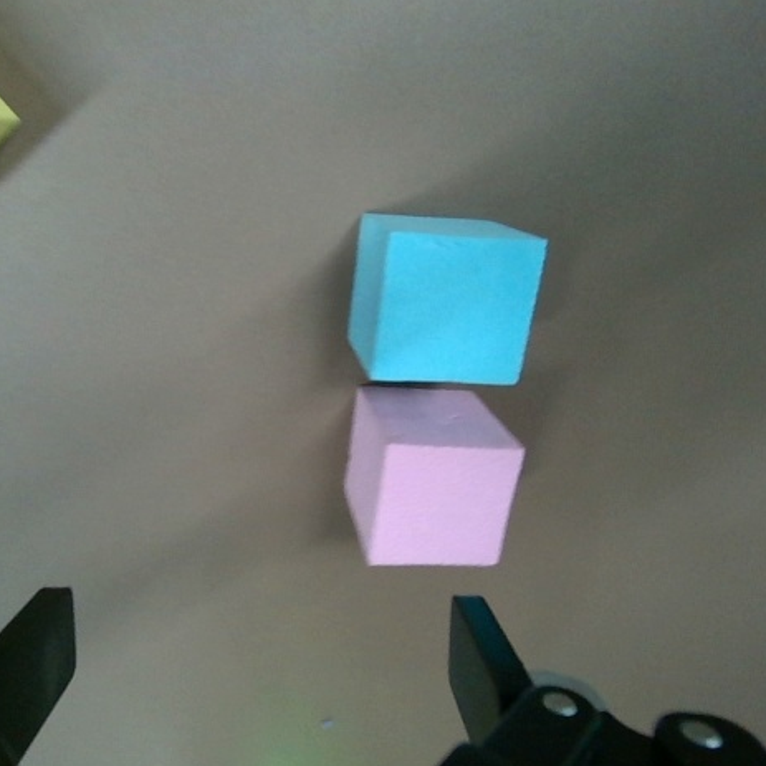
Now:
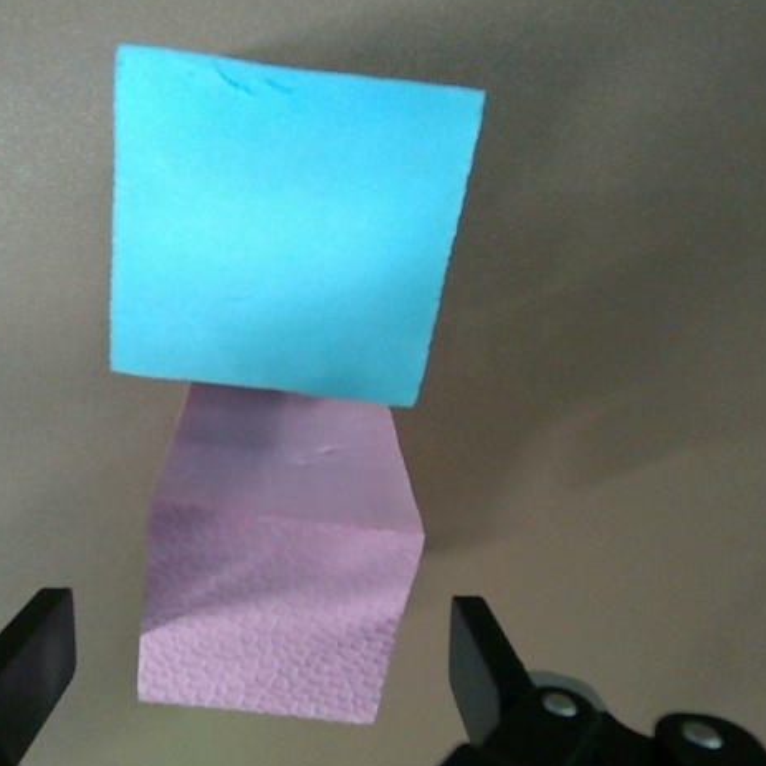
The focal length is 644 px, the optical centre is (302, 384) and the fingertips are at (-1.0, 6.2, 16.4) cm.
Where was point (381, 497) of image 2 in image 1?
[494, 435]
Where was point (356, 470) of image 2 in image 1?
[475, 425]
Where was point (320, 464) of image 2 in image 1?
[455, 423]
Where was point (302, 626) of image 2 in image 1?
[459, 506]
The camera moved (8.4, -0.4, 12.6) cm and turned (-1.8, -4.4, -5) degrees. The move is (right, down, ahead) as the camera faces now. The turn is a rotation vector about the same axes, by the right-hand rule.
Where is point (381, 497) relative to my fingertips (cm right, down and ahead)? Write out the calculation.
In image 1: (494, 435)
Lens distortion: small
Without the rotation = (494, 435) rotated by (1.8, 4.4, 5) degrees = (544, 435)
Disparity in x = 544 - 381 = 163 px
Pixels from centre = 544 - 302 = 242 px
Depth = (focal length * move right - pixels from centre * move ahead) / disparity = (644 * 8.4 - 242 * 12.6) / 163 = (5409.6 - 3049.2) / 163 = 2360.4 / 163 = 14.5 cm
Right of the camera = (x - centre x) * depth / focal length = (381 - 302) * 14.5 / 644 = 1.8 cm
Down from the camera = (y - centre y) * depth / focal length = (497 - 384) * 14.5 / 644 = 2.5 cm
Offset = (right, down, depth) - fingertips = (1.8, 2.5, 14.5) - (-1.0, 6.2, 16.4) = (2.8, -3.7, -1.9) cm
Between the fingers? no
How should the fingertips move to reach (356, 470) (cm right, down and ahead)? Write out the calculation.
In image 1: (475, 425)
Lens distortion: small
Without the rotation = (475, 425) rotated by (1.8, 4.4, 5) degrees = (525, 423)
Disparity in x = 525 - 356 = 169 px
Pixels from centre = 525 - 302 = 223 px
Depth = (focal length * move right - pixels from centre * move ahead) / disparity = (644 * 8.4 - 223 * 12.6) / 169 = (5409.6 - 2809.8) / 169 = 2599.8 / 169 = 15.4 cm
Right of the camera = (x - centre x) * depth / focal length = (356 - 302) * 15.4 / 644 = 1.3 cm
Down from the camera = (y - centre y) * depth / focal length = (470 - 384) * 15.4 / 644 = 2.1 cm
Offset = (right, down, depth) - fingertips = (1.3, 2.1, 15.4) - (-1.0, 6.2, 16.4) = (2.3, -4.1, -1.0) cm
Between the fingers? no
